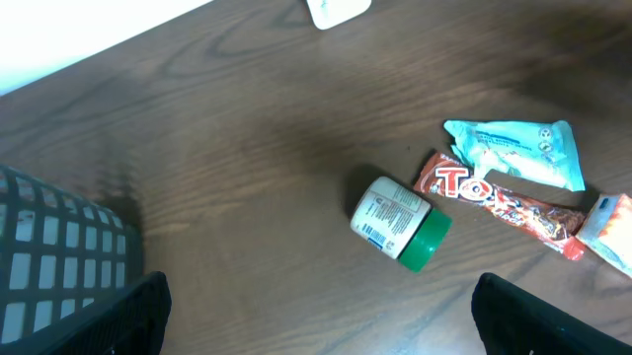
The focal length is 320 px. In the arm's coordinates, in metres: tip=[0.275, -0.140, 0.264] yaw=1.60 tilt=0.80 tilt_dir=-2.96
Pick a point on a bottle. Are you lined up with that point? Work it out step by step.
Bottle: at (398, 222)
Spot straight below the gripper: (355, 290)
Gap right in the picture ≈ 0.045 m
Gap up in the picture ≈ 0.060 m
Picture right, in the arm's axes = (cos(yaw), sin(yaw)) = (cos(1.60), sin(1.60)) = (-0.029, 1.000)
Picture up, in the arm's axes = (-sin(yaw), cos(yaw)) = (-1.000, -0.029)
Move = gap right * picture right + gap up * picture up = 0.045 * (-0.029, 1.000) + 0.060 * (-1.000, -0.029) = (-0.061, 0.043) m
Target = tip + move = (0.275, -0.140) + (-0.061, 0.043) = (0.214, -0.097) m
Distance to move = sqrt((-0.061)^2 + 0.043^2) = 0.075 m
Lined up (within 0.02 m)? 0.075 >= 0.02, so no
